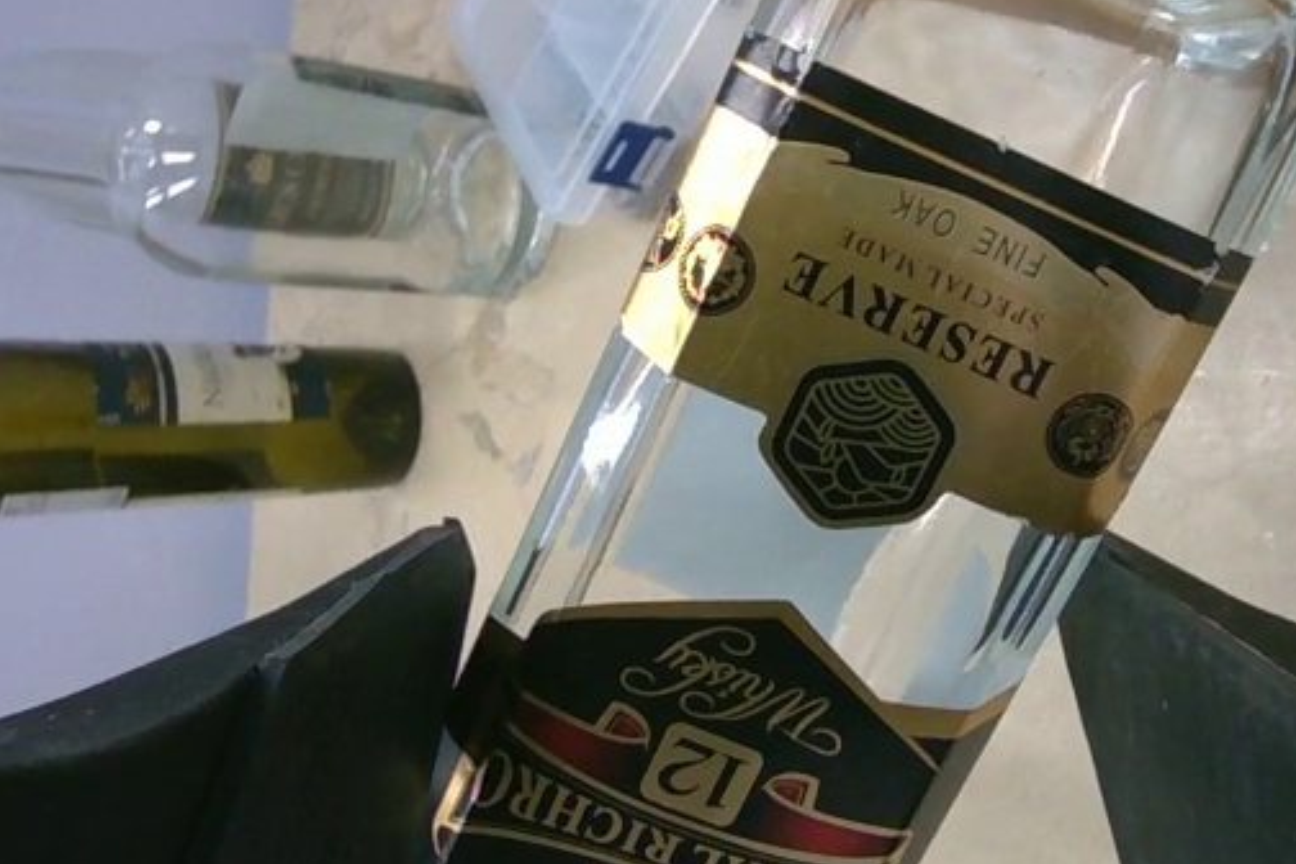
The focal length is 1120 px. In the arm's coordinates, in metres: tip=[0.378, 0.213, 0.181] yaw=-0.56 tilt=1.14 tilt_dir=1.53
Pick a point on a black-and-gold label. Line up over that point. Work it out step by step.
Black-and-gold label: pixel (687, 749)
Going straight down, the gripper lands at: (1293, 511)
Gap right in the image ≈ 0.016 m (as if seen from straight overhead; perspective puts the point's pixel left of the landing spot)
Gap up in the image ≈ -0.018 m
Image right, in the arm's axes = (cos(yaw), sin(yaw)) = (cos(-0.56), sin(-0.56)) = (0.847, -0.531)
Image up, in the arm's axes = (-sin(yaw), cos(yaw)) = (0.531, 0.847)
Move = gap right · image right + gap up · image up = 0.016 · (0.847, -0.531) + (-0.018) · (0.531, 0.847) = (0.004, -0.024) m
Goal = tip + move = (0.378, 0.213) + (0.004, -0.024) = (0.382, 0.189) m
Distance to move = √(0.004² + (-0.024)²) = 0.024 m
Already lined up (within 0.02 m)? 0.024 ≥ 0.02, so no
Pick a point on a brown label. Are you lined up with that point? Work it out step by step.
Brown label: pixel (898, 289)
Going straight down, the gripper lands at: (1293, 511)
Gap right in the image ≈ 0.040 m (as if seen from straight overhead; perspective puts the point's pixel left of the landing spot)
Gap up in the image ≈ 0.028 m
Image right, in the arm's axes = (cos(yaw), sin(yaw)) = (cos(-0.56), sin(-0.56)) = (0.847, -0.531)
Image up, in the arm's axes = (-sin(yaw), cos(yaw)) = (0.531, 0.847)
Move = gap right · image right + gap up · image up = 0.040 · (0.847, -0.531) + 0.028 · (0.531, 0.847) = (0.049, 0.002) m
Goal = tip + move = (0.378, 0.213) + (0.049, 0.002) = (0.427, 0.215) m
Distance to move = √(0.049² + 0.002²) = 0.049 m
Lined up (within 0.02 m)? 0.049 ≥ 0.02, so no
